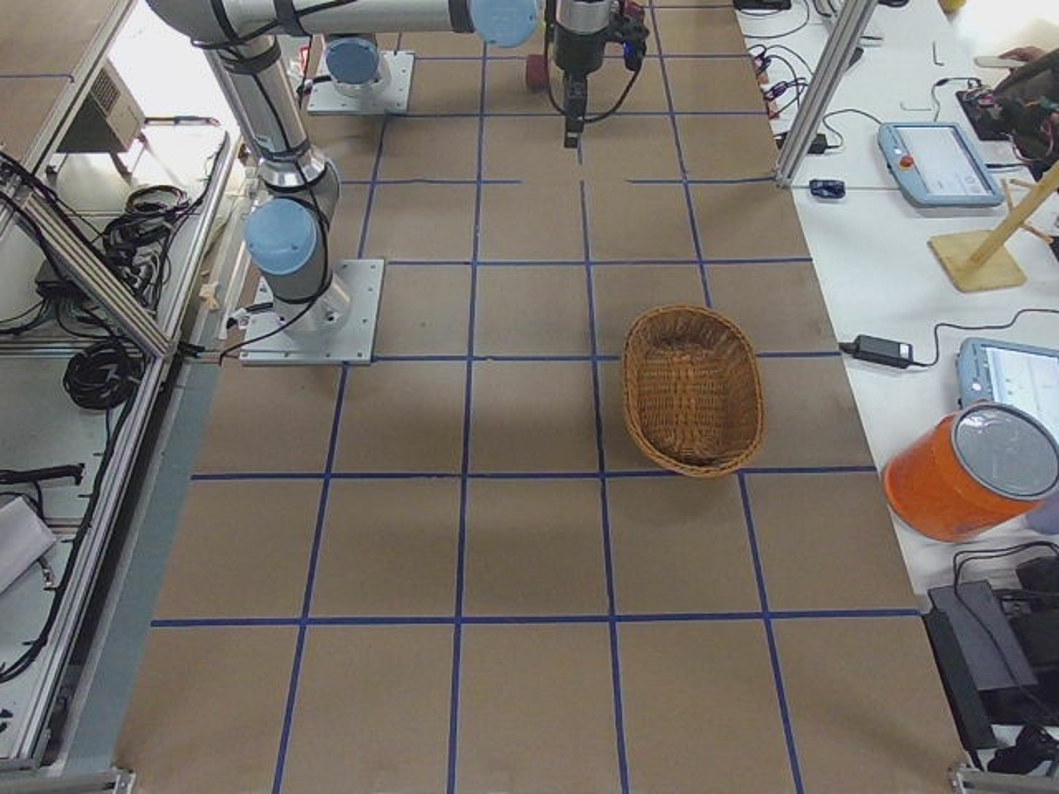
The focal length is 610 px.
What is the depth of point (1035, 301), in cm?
134.0
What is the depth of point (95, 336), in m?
1.96
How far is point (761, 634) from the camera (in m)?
0.93
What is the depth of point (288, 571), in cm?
98.4
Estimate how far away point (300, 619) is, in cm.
95.0
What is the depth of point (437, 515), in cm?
102.9
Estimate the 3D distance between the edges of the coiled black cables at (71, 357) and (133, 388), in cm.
23.7
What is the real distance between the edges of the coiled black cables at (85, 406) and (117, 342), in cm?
21.4
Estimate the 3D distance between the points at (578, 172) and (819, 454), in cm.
83.1
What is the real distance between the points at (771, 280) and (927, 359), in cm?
36.1
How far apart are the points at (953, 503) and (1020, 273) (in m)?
0.74
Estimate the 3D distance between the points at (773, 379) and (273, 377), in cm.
95.3
